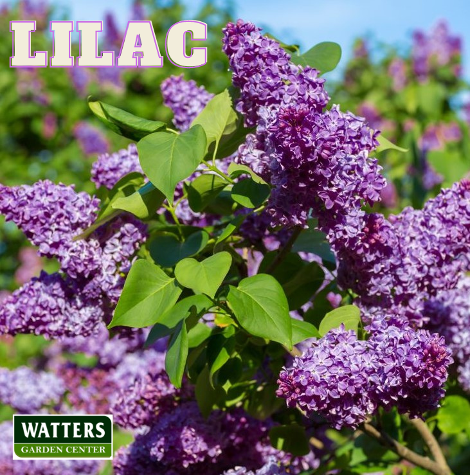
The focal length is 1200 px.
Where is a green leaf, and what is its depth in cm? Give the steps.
Location: (171, 157)
Endpoints: (148, 177), (203, 130)
Size in pixels = sqrt((203 - 148)^2 + (177 - 130)^2) = 72 px
Real size: about 5.3 cm
Depth = focal length * real size / size in pixels = 1200 * 5.3 / 72 = 88.3 cm
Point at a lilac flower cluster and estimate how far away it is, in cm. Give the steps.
Location: (298, 134)
Endpoints: (231, 24), (346, 211)
Size in pixels = sqrt((346 - 231)^2 + (211 - 24)^2) = 220 px
Real size: about 16.5 cm
Depth = focal length * real size / size in pixels = 1200 * 16.5 / 220 = 90.0 cm
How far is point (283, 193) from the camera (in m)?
0.90
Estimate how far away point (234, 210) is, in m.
1.06
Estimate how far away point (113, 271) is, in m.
1.00
